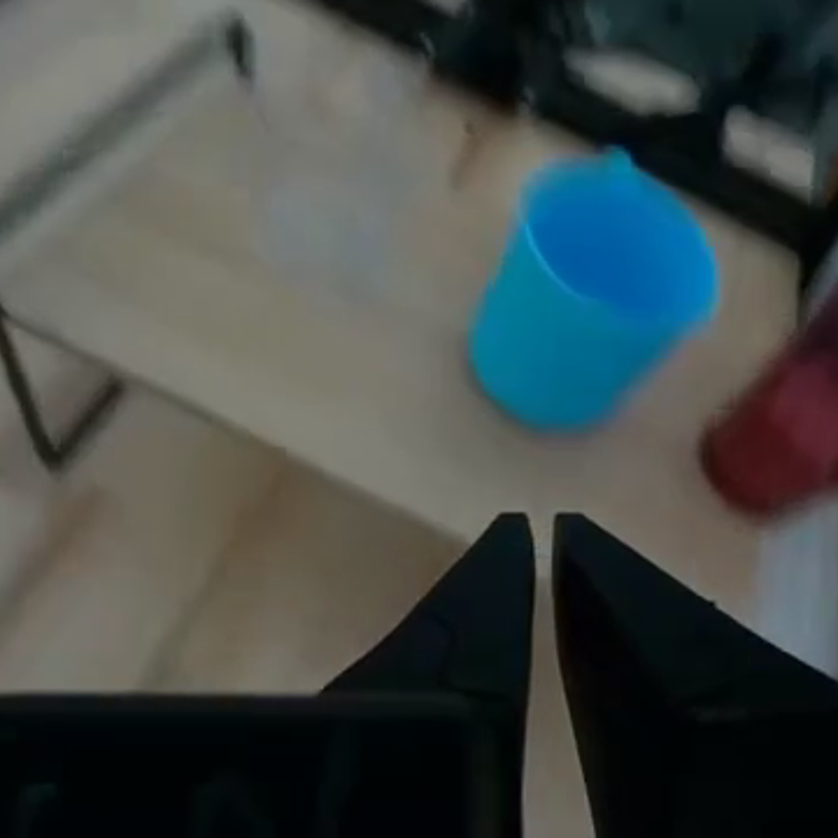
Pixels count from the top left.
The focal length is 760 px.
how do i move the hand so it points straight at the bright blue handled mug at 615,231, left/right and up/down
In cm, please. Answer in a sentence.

You'd go 5.1 cm to the right and 2.2 cm up.

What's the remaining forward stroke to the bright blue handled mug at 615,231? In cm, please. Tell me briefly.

About 25.4 cm, forward only.

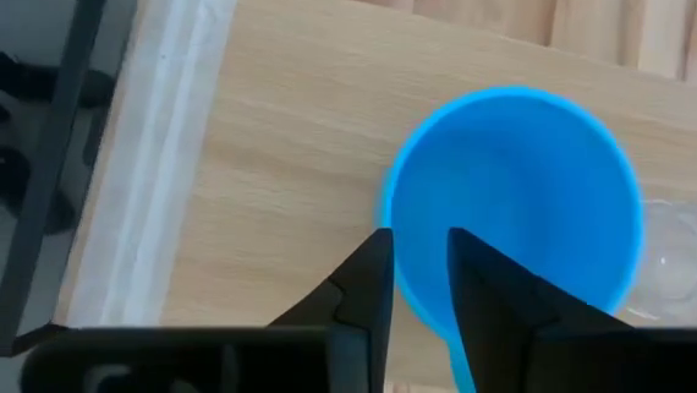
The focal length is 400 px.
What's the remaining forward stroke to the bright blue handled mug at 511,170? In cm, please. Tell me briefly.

About 8.7 cm, forward only.

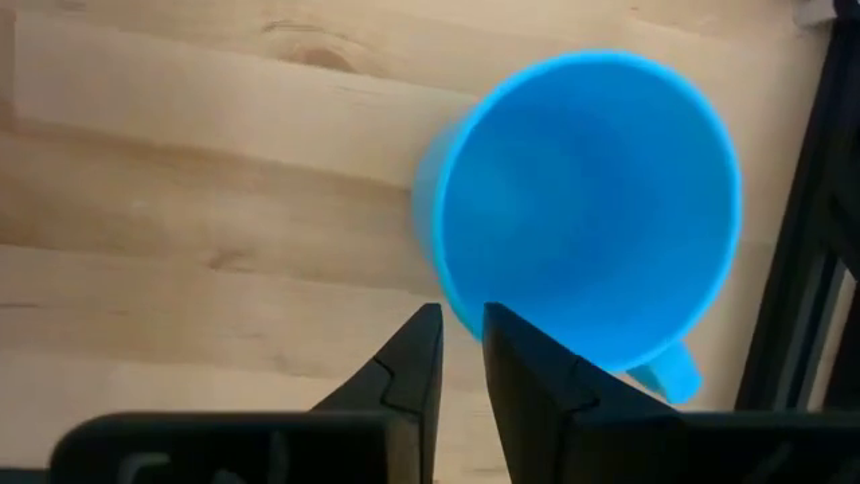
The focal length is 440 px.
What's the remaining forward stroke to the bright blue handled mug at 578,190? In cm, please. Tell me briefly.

About 8.7 cm, forward only.

